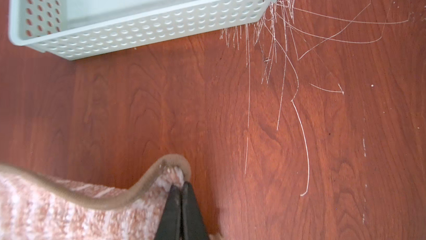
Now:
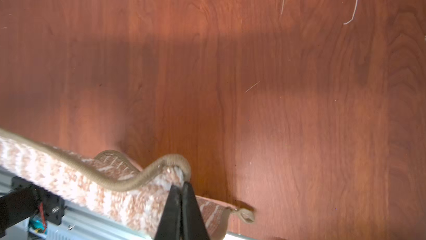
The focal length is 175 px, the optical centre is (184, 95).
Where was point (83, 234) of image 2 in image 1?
out of view
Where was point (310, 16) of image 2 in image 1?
[271, 181]
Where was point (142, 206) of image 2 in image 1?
moved
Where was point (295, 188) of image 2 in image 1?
out of view
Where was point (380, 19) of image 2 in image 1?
[328, 196]
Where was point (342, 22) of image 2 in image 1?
[299, 193]
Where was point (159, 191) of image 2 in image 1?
moved
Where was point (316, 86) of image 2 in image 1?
out of view
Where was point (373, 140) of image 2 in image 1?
out of view
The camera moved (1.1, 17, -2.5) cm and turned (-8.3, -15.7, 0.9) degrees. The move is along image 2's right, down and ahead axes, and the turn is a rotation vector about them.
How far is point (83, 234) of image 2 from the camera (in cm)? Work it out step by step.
Same point in image 1: out of view, so can't triangulate
Estimated depth ≈ 37.0 cm
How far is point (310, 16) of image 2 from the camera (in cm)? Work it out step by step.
Same point in image 1: (271, 181)
Lens distortion: small, but non-square pixels can throw off triangulation
Estimated depth ≈ 23.1 cm
